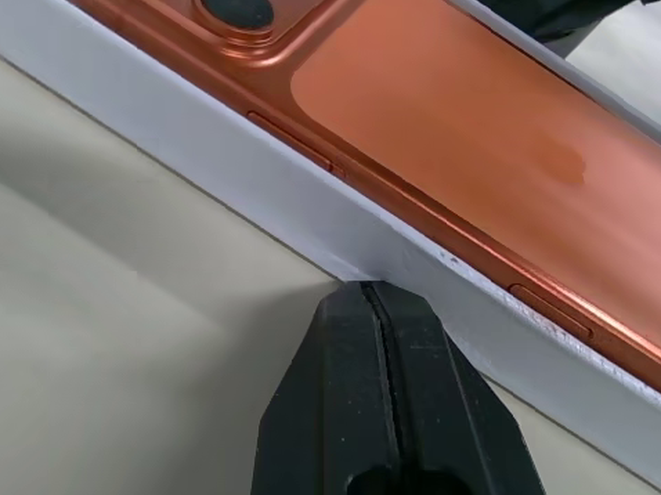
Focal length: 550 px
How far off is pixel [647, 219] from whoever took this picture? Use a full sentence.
Judging by eye, pixel [647, 219] is 117 millimeters from the camera.

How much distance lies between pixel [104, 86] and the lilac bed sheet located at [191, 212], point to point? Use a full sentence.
I'd need a view that shows the lilac bed sheet, and this one doesn't.

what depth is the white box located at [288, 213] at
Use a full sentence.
Looking through the camera, the white box located at [288, 213] is about 96 millimeters away.

